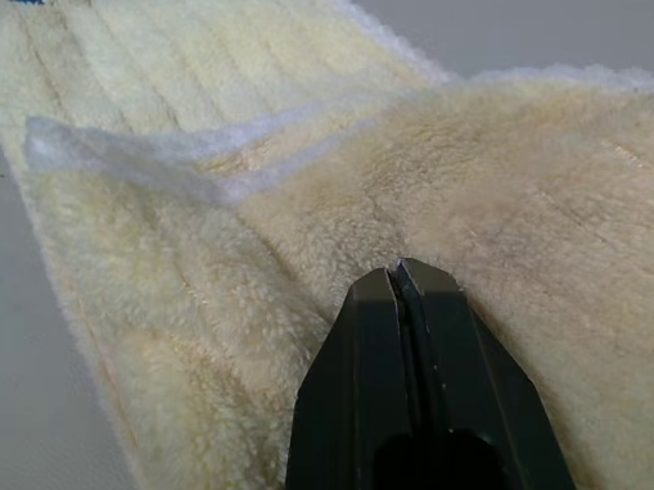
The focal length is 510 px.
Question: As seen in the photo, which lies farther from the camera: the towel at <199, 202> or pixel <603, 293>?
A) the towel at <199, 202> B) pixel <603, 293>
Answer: A

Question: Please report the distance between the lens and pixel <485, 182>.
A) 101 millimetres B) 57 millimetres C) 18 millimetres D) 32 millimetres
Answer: A

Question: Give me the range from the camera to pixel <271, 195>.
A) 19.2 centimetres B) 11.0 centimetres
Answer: B

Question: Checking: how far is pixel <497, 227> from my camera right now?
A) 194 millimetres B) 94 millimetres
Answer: B

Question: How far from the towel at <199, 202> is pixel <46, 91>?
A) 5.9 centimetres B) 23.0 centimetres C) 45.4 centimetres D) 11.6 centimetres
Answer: A

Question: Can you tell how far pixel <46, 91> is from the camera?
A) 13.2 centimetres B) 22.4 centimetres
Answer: A

